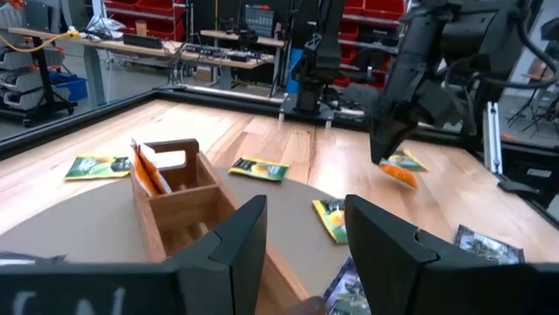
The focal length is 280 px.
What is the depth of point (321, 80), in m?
0.616
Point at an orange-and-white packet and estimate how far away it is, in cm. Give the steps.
Position in the image: (152, 182)
Opposite edges: (134, 173), (154, 164)
Size in pixels = √((154 - 134)² + (173 - 164)²) = 22 px
Physical size ≈ 1.9 cm
Distance from the camera = focal length · physical size / size in pixels = 280 · 1.9 / 22 = 24.2 cm
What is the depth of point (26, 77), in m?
2.243
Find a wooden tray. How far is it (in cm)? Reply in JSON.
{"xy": [179, 214], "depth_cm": 26.1}
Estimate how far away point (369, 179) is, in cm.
43.3
